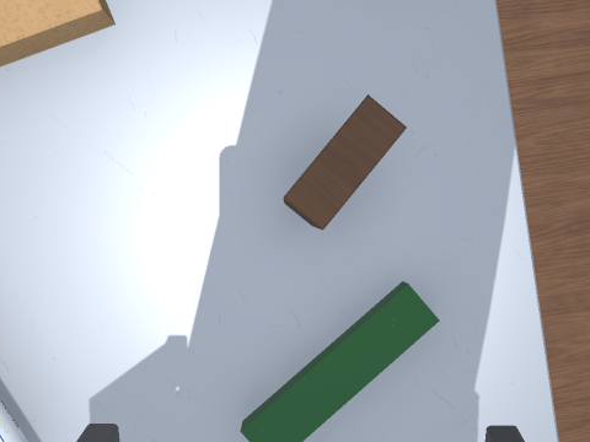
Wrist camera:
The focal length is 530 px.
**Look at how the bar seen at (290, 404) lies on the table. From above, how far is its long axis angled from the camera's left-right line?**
41°.

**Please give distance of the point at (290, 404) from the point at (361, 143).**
6.6 inches.

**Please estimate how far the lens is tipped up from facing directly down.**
1°.

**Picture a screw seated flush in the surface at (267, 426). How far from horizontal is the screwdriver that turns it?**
90°.

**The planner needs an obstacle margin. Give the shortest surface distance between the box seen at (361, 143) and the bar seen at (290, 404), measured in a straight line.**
2.5 inches.

